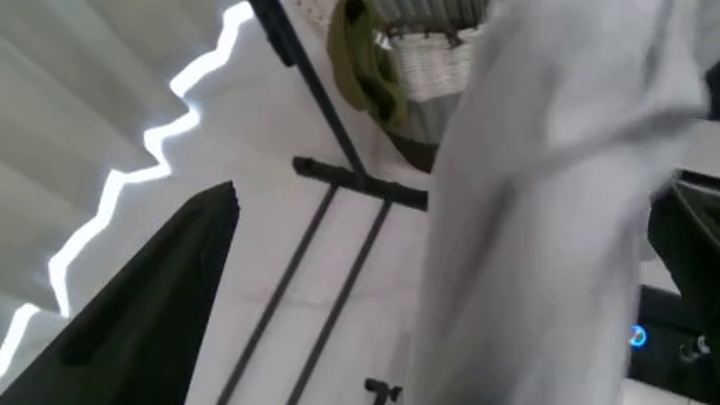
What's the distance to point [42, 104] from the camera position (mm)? 1263 mm
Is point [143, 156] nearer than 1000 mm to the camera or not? No
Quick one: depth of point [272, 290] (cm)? 125.6 cm
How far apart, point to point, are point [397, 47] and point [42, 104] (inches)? 34.2 in
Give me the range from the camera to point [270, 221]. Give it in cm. 134.5 cm
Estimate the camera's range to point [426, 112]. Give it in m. 1.004 m
